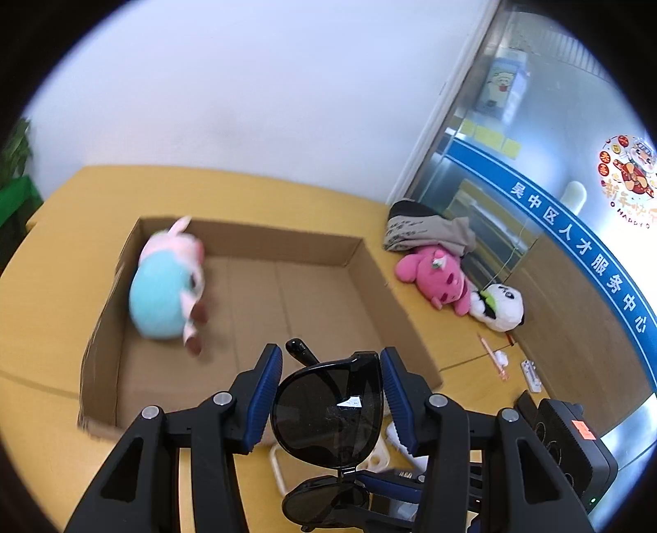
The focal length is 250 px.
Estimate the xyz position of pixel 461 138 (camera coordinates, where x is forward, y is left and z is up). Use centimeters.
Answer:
(84.8, -56.5, 62.9)

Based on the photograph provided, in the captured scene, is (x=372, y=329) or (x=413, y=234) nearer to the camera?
(x=372, y=329)

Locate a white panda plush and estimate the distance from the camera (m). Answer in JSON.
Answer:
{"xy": [501, 308], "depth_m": 0.588}

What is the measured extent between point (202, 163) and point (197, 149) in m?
0.057

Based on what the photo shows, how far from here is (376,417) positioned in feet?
0.345

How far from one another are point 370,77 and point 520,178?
638 mm

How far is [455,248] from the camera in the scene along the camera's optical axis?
0.654 m

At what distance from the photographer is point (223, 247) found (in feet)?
1.408

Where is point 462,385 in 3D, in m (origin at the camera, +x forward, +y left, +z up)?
(0.437, -0.270, -0.207)

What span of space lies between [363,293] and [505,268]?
597 millimetres

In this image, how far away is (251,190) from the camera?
0.723 meters

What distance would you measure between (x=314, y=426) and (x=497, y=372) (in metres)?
0.607

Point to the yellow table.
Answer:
(62, 287)

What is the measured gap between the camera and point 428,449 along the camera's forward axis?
2.41 inches

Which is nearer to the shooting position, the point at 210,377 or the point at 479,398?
the point at 210,377

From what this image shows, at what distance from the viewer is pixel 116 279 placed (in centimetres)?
23.7

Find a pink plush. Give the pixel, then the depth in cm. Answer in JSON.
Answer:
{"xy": [435, 279], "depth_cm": 57.5}

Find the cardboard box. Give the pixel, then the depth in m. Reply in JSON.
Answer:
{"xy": [370, 271], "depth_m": 0.499}

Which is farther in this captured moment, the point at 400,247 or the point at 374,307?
the point at 400,247

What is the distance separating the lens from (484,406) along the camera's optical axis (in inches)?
16.14

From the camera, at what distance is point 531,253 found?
0.637m
